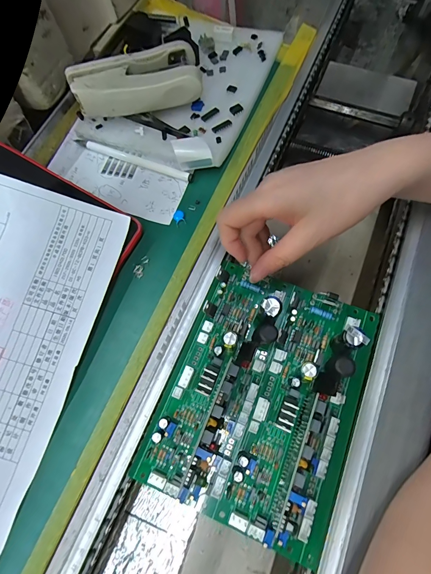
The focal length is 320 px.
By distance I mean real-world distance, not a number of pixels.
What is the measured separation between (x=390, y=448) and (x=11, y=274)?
0.983 ft

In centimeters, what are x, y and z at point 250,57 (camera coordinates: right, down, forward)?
(3.6, -23.9, 32.8)

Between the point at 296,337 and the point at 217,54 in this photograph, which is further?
the point at 217,54

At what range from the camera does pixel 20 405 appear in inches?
9.03

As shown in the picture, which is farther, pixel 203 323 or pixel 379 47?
pixel 379 47

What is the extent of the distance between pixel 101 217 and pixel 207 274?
98 mm

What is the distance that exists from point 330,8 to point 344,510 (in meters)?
0.510

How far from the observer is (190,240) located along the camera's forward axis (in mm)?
268

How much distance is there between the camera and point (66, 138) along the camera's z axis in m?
0.315

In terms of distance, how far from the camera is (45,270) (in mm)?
248

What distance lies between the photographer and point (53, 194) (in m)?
0.252

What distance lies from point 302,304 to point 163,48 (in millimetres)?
264

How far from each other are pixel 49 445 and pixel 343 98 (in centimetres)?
58.3

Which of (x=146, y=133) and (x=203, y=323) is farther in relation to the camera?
(x=146, y=133)

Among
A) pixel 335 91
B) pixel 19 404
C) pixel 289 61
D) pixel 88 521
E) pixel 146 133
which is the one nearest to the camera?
pixel 88 521

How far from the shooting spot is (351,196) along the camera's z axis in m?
0.209

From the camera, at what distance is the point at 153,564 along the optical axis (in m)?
0.283

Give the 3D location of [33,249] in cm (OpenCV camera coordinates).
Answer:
(-14.3, -3.0, 24.9)

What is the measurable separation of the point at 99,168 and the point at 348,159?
226 mm

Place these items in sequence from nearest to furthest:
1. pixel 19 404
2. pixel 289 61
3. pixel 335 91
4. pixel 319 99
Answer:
pixel 19 404 < pixel 289 61 < pixel 319 99 < pixel 335 91

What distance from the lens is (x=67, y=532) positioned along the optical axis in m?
0.203

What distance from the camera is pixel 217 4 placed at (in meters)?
0.405

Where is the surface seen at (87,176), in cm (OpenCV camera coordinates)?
(-12.4, -10.7, 30.7)
